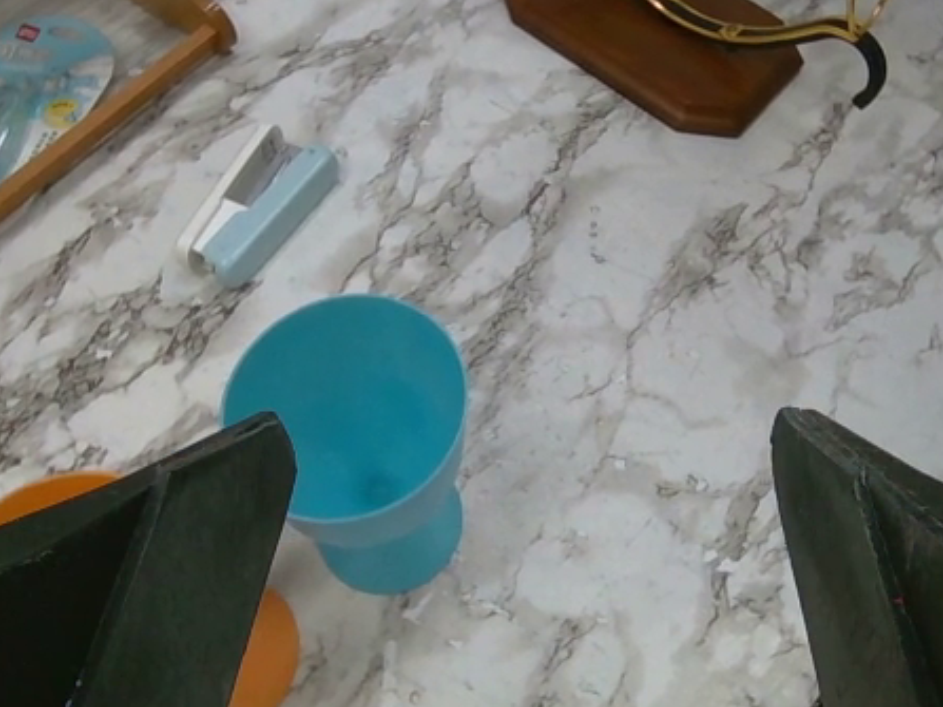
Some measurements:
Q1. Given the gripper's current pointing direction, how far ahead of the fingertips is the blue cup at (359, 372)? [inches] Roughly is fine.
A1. 4 in

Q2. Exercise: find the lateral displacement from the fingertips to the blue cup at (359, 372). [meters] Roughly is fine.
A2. left 0.07 m

